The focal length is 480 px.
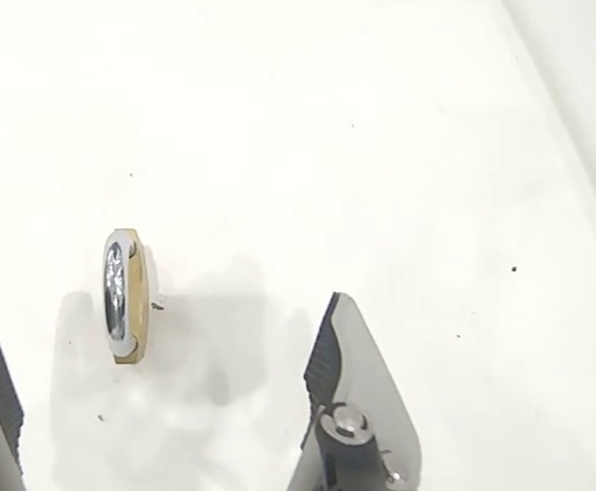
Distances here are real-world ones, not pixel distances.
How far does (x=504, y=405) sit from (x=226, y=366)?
0.111m

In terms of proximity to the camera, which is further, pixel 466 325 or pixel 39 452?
pixel 466 325

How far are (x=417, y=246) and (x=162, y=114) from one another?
11.6 centimetres

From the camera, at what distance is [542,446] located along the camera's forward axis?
21.1cm

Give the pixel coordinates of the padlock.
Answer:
(136,305)

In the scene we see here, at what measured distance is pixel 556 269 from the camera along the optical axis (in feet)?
0.728

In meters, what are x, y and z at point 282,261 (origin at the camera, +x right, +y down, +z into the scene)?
(-0.006, 0.006, 0.198)

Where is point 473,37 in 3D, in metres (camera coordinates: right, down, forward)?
(0.070, -0.085, 0.229)

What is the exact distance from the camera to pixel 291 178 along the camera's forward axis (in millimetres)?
204

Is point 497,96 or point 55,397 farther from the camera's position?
point 497,96

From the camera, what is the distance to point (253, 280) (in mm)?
195

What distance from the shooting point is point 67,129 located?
188 mm

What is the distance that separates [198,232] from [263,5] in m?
0.100

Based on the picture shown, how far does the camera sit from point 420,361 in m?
0.205

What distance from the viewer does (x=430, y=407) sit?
0.203m

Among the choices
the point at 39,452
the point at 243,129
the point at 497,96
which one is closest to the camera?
the point at 39,452

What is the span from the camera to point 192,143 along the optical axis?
19.8 centimetres

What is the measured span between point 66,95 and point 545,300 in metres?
0.212
